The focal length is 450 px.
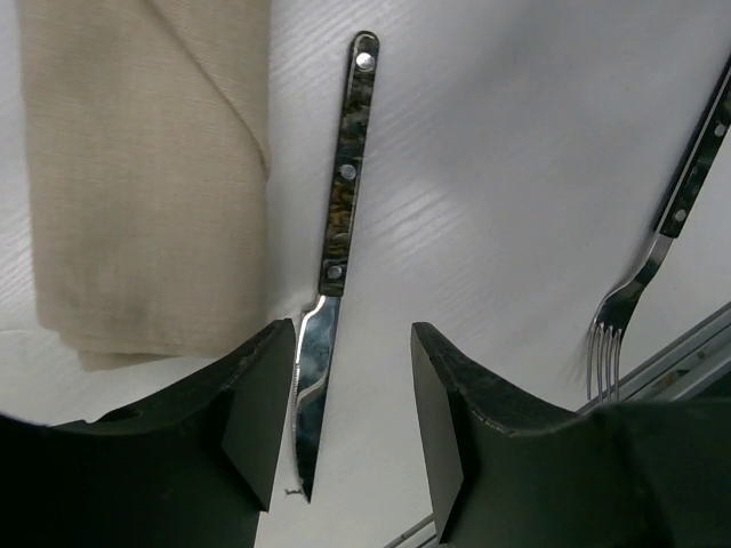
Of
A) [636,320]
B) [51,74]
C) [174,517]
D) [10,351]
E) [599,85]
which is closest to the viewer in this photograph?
[174,517]

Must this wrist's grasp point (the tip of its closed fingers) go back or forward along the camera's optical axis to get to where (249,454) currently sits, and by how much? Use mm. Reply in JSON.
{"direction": "back", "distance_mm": 53}

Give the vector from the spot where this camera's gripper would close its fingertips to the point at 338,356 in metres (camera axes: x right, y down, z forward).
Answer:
(-0.010, 0.023, 0.082)

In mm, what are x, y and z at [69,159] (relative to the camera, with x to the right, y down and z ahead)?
(-115, -47, 170)

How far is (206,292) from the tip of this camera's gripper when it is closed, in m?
0.07

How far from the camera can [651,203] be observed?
0.803 ft

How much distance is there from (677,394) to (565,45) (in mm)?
231

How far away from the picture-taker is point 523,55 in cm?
20.8

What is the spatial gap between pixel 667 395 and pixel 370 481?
201 millimetres

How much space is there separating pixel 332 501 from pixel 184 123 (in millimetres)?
213

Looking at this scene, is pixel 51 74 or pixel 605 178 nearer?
pixel 51 74

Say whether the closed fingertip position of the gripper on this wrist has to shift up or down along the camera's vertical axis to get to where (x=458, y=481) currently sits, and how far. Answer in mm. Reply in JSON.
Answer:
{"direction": "down", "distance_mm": 18}

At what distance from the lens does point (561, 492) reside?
43 mm

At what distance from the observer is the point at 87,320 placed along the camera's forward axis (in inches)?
6.93

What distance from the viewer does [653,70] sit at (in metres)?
0.22

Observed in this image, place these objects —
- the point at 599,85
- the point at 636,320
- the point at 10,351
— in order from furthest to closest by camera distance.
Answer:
the point at 636,320, the point at 599,85, the point at 10,351

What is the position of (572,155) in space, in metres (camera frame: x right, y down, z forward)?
(0.105, -0.064, 0.228)

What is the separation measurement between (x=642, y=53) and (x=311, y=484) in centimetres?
28.4

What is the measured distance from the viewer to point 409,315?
23.3 centimetres

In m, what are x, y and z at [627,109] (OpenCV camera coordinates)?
(0.133, -0.088, 0.227)

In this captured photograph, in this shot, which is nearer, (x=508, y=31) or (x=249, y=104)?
(x=249, y=104)

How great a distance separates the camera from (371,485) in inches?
10.22

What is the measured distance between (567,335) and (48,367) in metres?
0.27

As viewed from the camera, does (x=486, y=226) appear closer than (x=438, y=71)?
No

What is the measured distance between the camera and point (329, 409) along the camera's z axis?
0.784 ft

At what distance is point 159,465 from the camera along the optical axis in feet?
0.18

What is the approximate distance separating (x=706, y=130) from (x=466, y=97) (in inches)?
5.22
